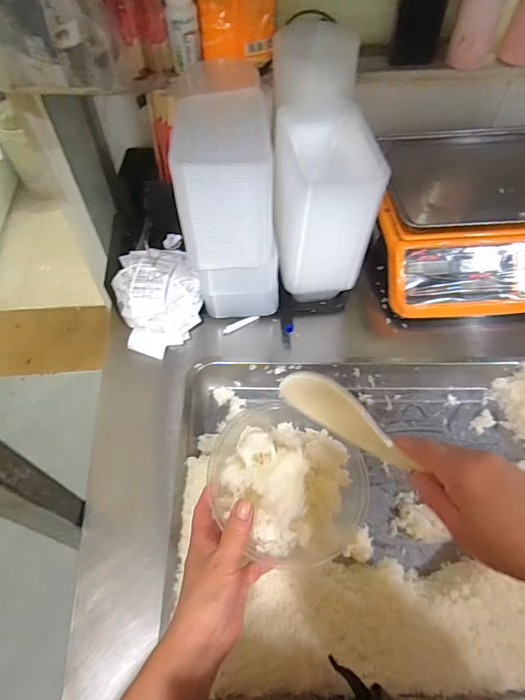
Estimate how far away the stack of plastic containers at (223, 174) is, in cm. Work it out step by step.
Opposite edges: (216, 62), (228, 318)
Actual size: about 37.2 cm
Size in the image = sqrt((228 - 216)^2 + (318 - 62)^2) = 256 px
Focal length: about 430 px
Distance = focal length * actual size / size in the image = 430 * 37.2 / 256 = 62.5 cm
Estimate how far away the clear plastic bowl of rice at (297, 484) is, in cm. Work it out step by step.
Opposite edges: (283, 402), (283, 567)
Actual size: about 16.7 cm
Size in the image = 567 - 402 = 165 px
Distance = focal length * actual size / size in the image = 430 * 16.7 / 165 = 43.5 cm
